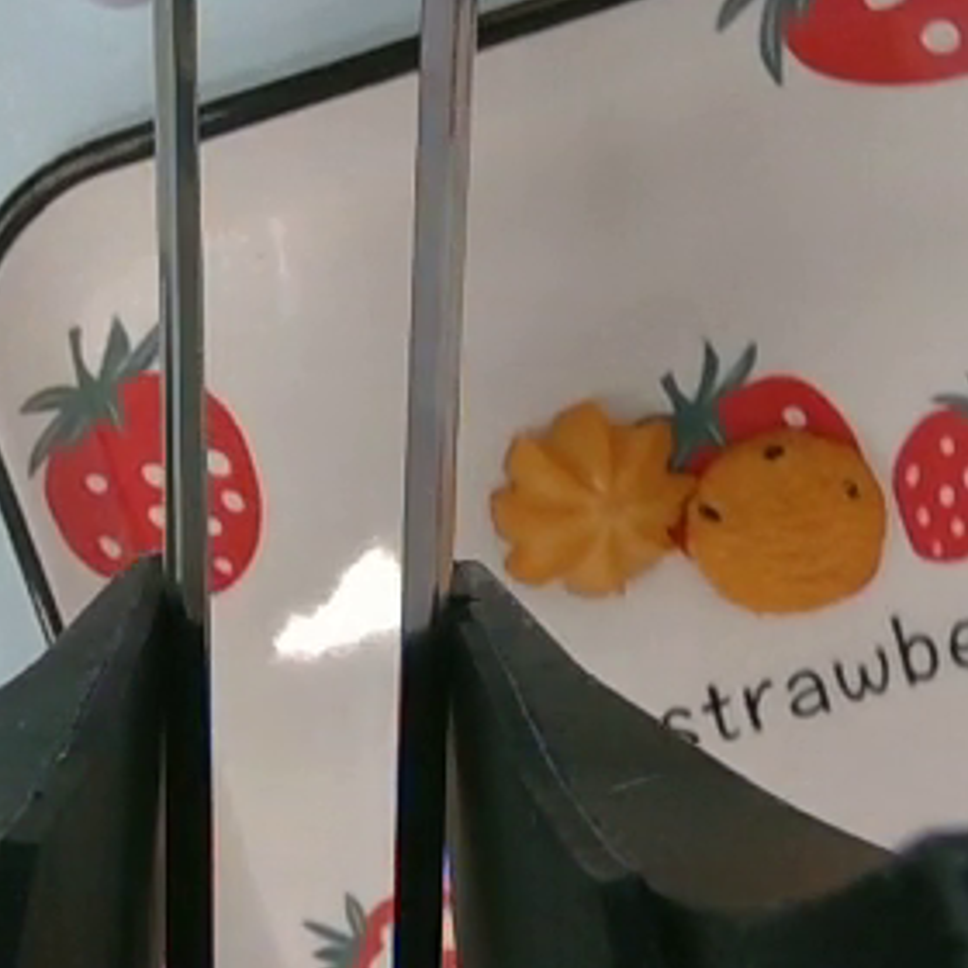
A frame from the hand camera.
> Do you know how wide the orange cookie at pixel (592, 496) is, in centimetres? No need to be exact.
4 cm
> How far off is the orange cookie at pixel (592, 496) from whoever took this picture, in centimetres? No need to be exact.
29 cm
